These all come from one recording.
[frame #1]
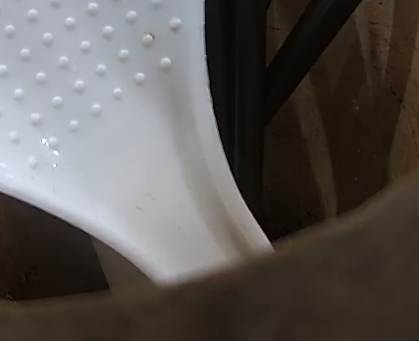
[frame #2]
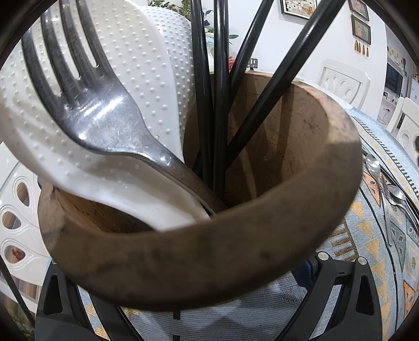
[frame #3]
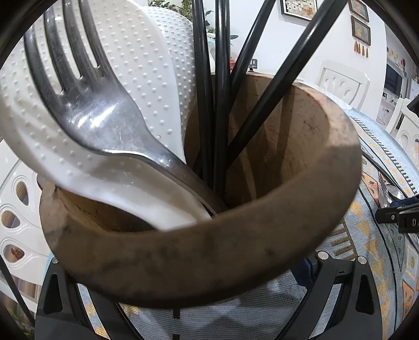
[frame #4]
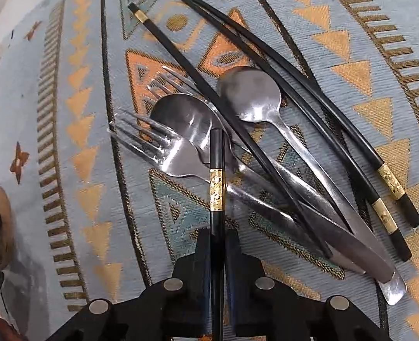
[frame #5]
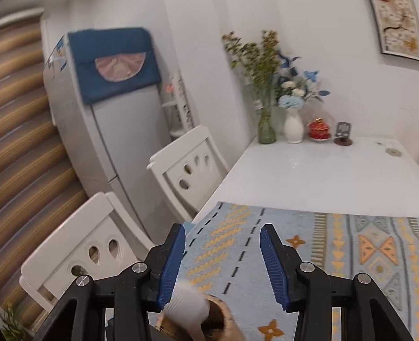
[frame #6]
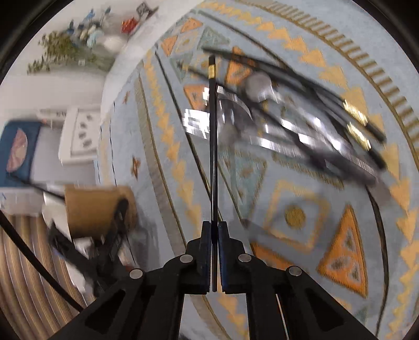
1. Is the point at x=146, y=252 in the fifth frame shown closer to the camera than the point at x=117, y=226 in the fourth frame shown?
no
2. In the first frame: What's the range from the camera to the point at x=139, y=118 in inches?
2.1 inches
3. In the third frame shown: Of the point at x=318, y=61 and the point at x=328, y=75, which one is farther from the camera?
the point at x=318, y=61
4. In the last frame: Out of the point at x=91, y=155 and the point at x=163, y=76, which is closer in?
the point at x=163, y=76
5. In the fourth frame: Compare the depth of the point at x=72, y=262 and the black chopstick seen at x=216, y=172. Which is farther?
the point at x=72, y=262
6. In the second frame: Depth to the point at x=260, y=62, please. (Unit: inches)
30.2 inches
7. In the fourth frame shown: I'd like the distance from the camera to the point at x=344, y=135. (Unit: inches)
4.5 inches
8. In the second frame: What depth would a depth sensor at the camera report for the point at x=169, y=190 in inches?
2.2 inches
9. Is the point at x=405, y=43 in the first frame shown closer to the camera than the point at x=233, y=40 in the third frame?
yes
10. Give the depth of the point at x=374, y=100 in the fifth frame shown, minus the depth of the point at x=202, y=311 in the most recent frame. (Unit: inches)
19.1 inches
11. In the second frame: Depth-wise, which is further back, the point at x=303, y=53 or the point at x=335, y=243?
the point at x=335, y=243
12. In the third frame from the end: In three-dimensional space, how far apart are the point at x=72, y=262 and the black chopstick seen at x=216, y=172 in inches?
5.2 inches
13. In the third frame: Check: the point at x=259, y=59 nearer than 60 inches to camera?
yes
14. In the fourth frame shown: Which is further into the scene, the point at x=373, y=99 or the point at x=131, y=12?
the point at x=131, y=12
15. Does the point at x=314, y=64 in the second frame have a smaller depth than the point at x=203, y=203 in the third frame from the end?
no
